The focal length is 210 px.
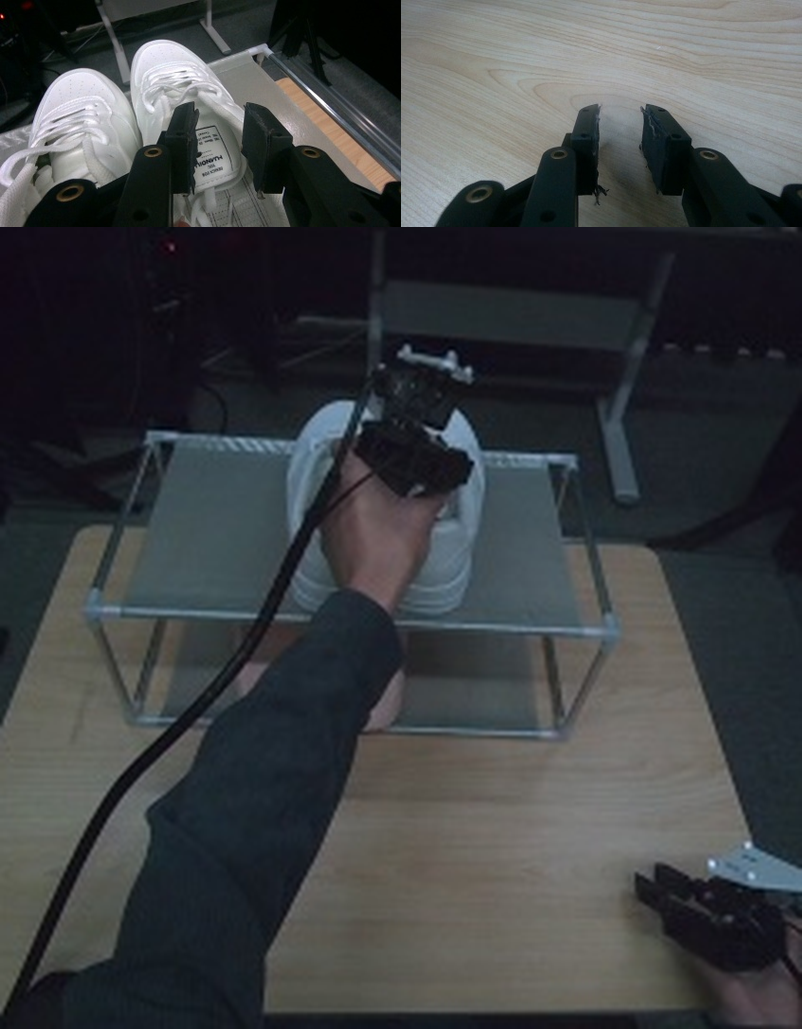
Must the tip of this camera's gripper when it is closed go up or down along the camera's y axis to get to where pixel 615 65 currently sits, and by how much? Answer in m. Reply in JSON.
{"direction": "up", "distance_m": 0.040}

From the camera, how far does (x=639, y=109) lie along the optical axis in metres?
0.12

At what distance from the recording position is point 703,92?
124 millimetres

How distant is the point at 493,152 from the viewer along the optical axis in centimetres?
12.2

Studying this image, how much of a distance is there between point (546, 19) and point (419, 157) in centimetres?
14.2

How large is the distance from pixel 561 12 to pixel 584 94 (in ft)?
0.32

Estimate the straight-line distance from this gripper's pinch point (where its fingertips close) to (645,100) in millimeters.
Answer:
28

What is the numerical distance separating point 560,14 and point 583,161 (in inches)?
6.26

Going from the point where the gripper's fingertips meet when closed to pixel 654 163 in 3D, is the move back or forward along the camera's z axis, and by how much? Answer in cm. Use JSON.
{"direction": "back", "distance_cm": 3.1}

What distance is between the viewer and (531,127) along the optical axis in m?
0.13

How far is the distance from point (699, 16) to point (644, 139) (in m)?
0.12

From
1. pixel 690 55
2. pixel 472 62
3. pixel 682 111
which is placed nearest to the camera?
pixel 682 111

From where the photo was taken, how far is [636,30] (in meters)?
0.16

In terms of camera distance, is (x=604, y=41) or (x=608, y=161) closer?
(x=608, y=161)

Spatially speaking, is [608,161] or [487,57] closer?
[608,161]

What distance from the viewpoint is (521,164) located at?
0.12 meters

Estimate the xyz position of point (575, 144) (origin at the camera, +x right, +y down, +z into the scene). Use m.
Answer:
(-0.009, 0.011, 0.071)

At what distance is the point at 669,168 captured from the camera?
0.07m

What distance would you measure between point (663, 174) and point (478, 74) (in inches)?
6.07

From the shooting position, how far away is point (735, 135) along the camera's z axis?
0.11 m

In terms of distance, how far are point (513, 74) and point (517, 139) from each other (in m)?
0.06

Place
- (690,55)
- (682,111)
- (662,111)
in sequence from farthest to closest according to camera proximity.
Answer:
(690,55) > (682,111) > (662,111)

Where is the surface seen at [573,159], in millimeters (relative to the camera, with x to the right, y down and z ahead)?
(-9, 15, 65)

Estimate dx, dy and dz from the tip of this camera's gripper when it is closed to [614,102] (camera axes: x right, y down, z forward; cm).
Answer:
(-0.1, -1.3, 1.7)

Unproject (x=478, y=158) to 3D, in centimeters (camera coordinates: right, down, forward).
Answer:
(-7.3, 2.7, 12.1)

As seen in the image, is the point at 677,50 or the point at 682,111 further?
the point at 677,50

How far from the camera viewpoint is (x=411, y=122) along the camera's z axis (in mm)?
143
